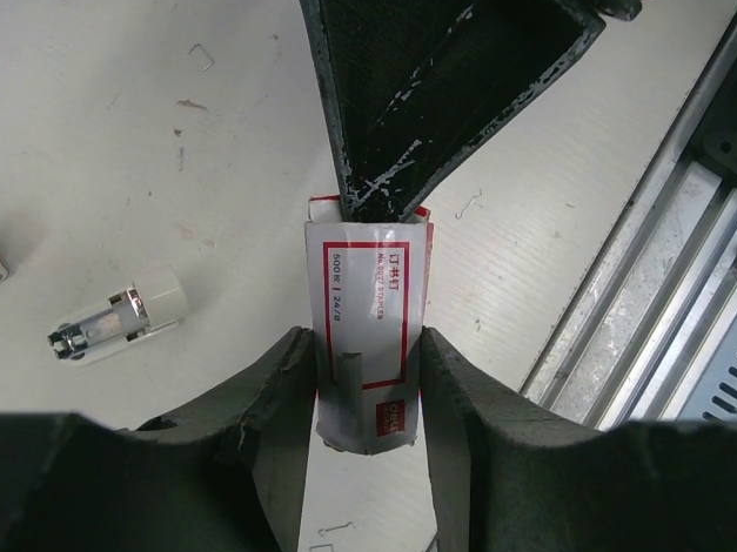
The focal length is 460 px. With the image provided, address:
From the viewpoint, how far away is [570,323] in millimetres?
264

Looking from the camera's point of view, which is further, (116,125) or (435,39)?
(116,125)

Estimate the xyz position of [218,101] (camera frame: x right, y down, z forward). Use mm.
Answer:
(-80, -93, 244)

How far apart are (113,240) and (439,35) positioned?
20.7 cm

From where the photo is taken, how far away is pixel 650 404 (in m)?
0.27

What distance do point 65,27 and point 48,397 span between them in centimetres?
19.4

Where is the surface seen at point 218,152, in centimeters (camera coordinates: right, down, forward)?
(-8.0, -6.6, 24.4)

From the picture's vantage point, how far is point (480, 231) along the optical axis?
25.6 cm

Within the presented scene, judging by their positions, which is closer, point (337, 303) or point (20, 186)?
point (337, 303)

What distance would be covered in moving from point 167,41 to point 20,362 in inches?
7.33

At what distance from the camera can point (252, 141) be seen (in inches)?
9.67

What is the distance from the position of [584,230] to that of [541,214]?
1.07 inches

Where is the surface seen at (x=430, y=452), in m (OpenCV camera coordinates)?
(0.016, 0.047, 0.121)

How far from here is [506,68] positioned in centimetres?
10.6

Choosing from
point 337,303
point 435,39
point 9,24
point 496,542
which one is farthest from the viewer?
point 9,24

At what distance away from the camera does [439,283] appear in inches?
10.03

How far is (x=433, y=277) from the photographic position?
0.835 ft

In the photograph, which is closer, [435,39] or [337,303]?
[435,39]

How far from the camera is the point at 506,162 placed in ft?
0.84

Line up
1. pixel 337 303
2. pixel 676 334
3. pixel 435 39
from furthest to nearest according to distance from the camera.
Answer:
pixel 676 334 > pixel 337 303 > pixel 435 39

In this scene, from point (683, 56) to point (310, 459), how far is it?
30.9 cm

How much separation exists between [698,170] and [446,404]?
0.26 metres

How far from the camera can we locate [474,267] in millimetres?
256
